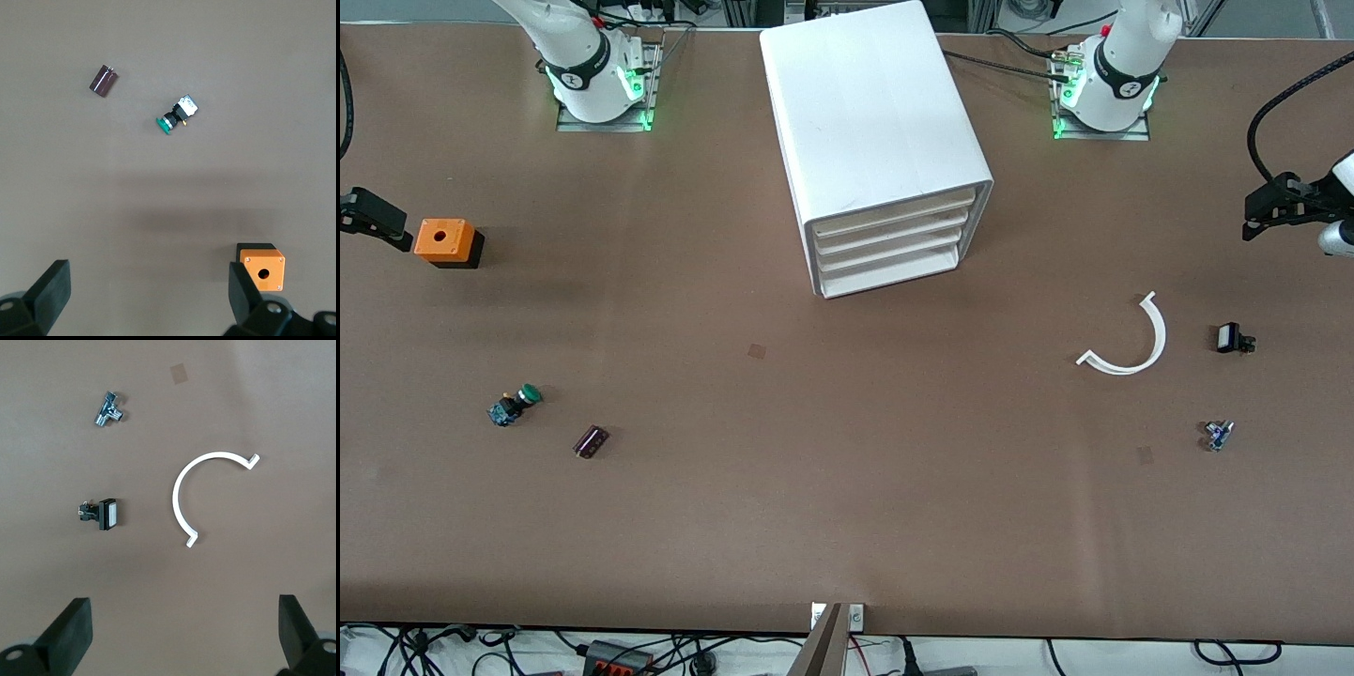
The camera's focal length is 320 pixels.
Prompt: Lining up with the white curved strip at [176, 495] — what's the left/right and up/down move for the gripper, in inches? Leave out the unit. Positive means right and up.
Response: -1.7, 0.3

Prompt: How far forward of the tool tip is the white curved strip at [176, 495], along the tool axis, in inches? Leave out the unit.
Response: 15.3

